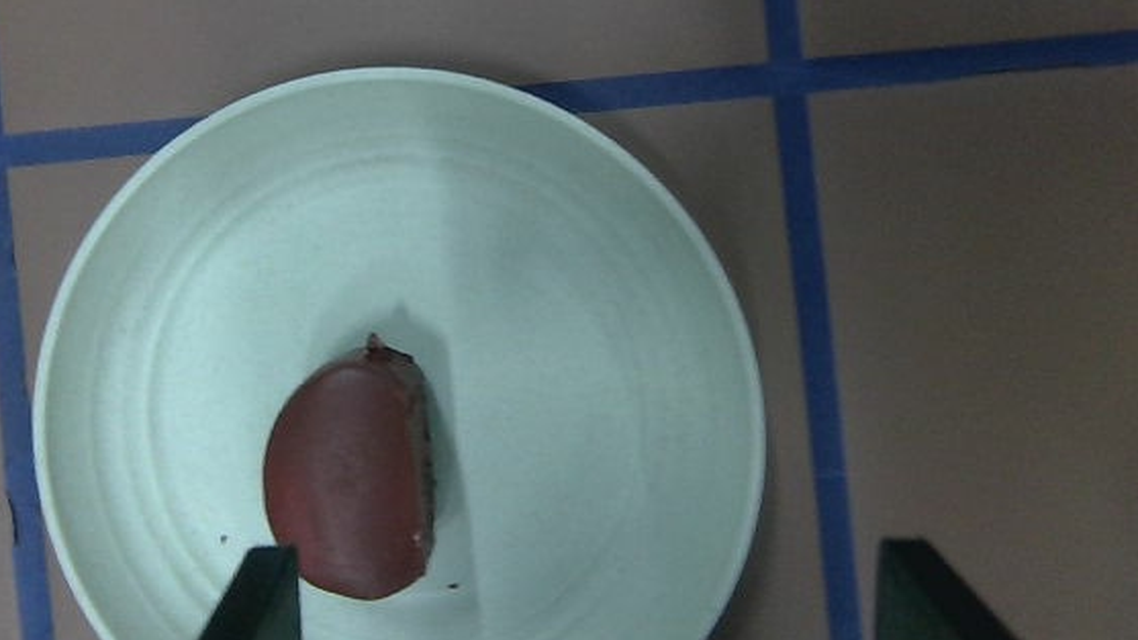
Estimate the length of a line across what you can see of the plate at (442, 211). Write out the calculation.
Physical size ≈ 19.7 cm
Opposite edges: (35, 389), (759, 389)
Size in pixels = 759 - 35 = 724 px
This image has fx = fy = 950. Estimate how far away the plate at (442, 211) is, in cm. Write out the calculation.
Depth = focal length · physical size / size in pixels = 950 · 19.7 / 724 = 25.8 cm
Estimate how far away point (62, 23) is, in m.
0.284
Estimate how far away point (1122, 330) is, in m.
0.275
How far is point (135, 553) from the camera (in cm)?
27.1
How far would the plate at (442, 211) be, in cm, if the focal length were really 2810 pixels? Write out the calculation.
Depth = focal length · physical size / size in pixels = 2810 · 19.7 / 724 = 76.5 cm
